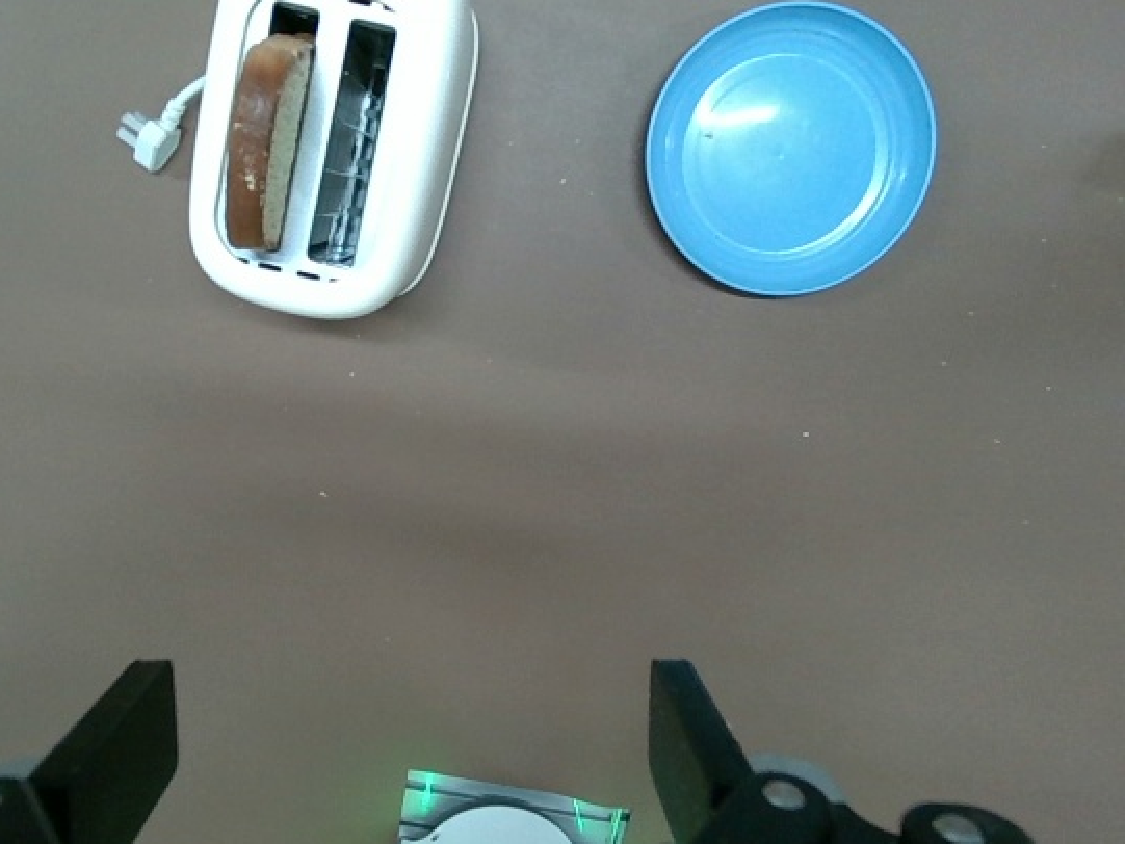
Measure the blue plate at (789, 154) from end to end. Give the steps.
Physical size: about 19.7 cm
Opposite edges: (791, 3), (791, 294)
Size in the image = 294 - 3 = 291 px
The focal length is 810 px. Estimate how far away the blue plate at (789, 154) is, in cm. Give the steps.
Depth = focal length * physical size / size in the image = 810 * 19.7 / 291 = 54.8 cm
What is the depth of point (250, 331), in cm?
61.6
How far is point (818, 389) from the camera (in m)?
0.612
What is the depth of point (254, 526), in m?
0.650
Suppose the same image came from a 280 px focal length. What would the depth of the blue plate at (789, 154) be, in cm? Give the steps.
Depth = focal length * physical size / size in the image = 280 * 19.7 / 291 = 19.0 cm
